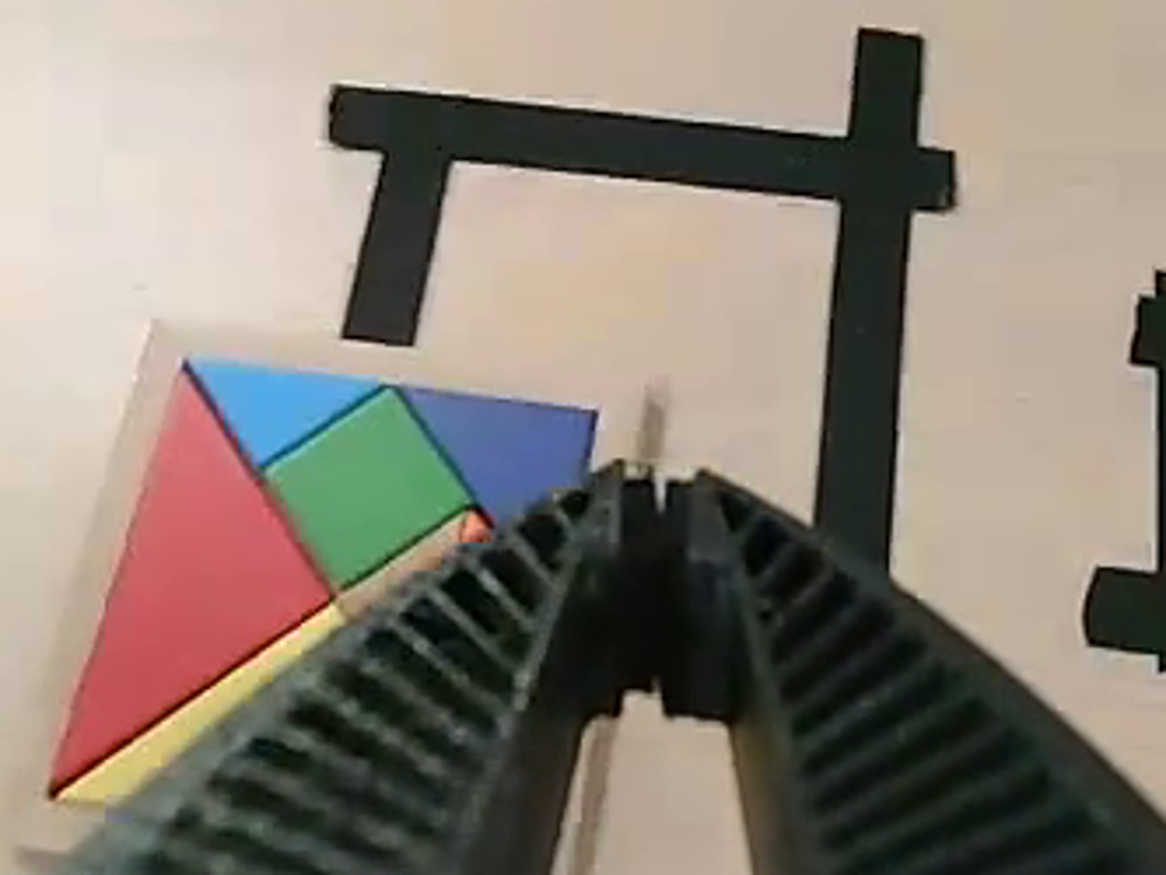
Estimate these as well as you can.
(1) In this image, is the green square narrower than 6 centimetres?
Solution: Yes
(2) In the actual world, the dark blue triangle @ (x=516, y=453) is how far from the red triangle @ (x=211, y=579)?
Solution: Approx. 7.3 centimetres
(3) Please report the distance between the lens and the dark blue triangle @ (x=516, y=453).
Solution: Approx. 36.9 centimetres
